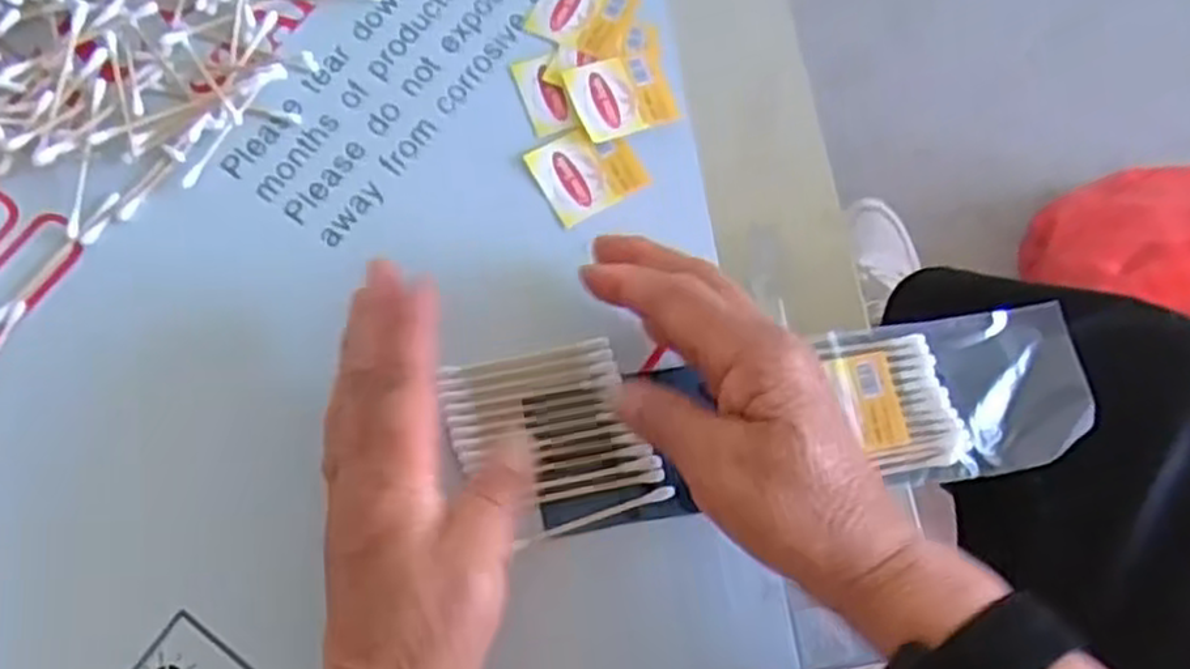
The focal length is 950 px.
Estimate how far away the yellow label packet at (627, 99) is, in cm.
42.7
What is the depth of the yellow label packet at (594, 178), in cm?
41.7
